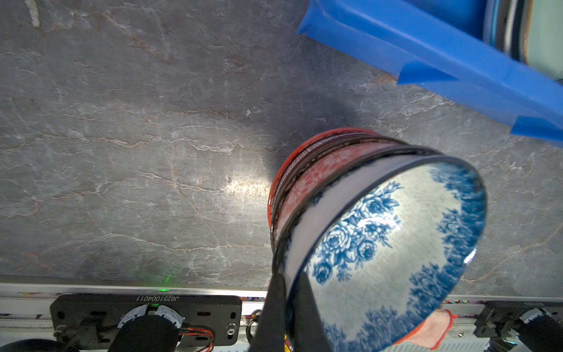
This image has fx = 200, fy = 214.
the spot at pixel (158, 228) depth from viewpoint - 20.6 cm
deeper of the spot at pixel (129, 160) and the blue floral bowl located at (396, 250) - the spot at pixel (129, 160)
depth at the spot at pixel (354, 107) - 19.4 cm
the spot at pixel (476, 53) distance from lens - 9.4 cm
